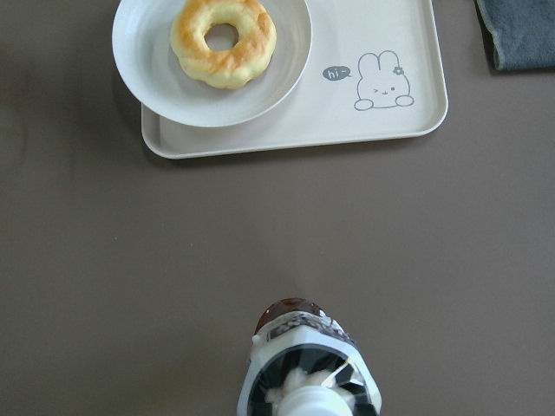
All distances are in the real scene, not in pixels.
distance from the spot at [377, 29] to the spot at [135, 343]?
roughly 40.0 centimeters

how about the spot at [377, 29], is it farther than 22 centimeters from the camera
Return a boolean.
true

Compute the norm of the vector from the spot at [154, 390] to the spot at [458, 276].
roughly 30.2 centimeters

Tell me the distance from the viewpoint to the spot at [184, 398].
roughly 36.9 centimeters

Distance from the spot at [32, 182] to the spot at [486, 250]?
roughly 45.7 centimeters

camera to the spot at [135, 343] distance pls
roughly 38.0 centimeters

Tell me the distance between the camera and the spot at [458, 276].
roughly 37.4 centimeters

